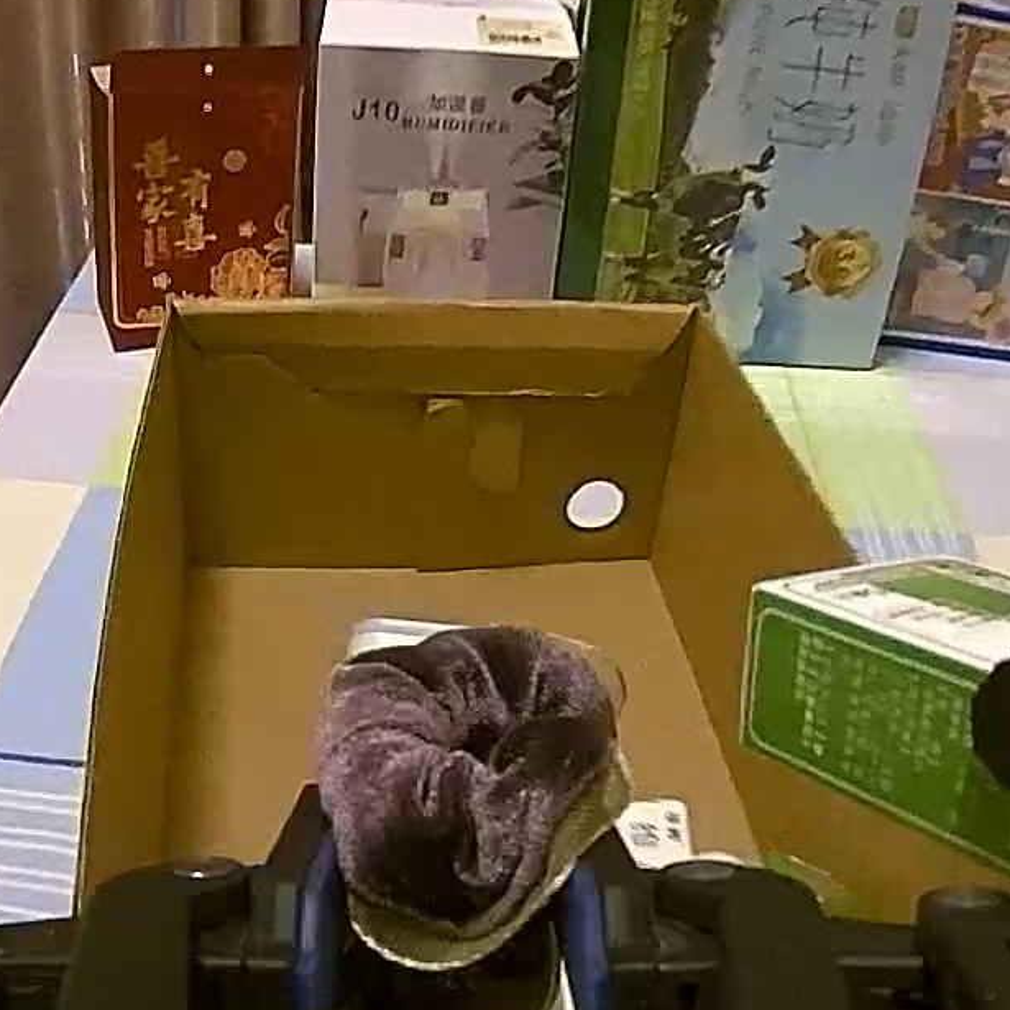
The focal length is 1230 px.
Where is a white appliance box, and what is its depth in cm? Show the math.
Pixel: (434, 168)
Opposite edges: (313, 138), (563, 152)
Apparent size = √((563 − 313)² + (152 − 138)²) = 250 px
Physical size ≈ 13.1 cm
Depth = focal length × physical size ÷ apparent size = 1230 × 13.1 ÷ 250 = 64.5 cm
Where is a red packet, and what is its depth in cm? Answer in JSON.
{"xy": [196, 209], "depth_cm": 63.7}
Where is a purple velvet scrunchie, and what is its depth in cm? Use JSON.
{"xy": [467, 767], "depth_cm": 13.2}
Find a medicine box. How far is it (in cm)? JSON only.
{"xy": [886, 726], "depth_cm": 18.2}
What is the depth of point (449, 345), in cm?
47.2
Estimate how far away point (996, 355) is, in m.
0.745
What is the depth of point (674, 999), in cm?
9.9
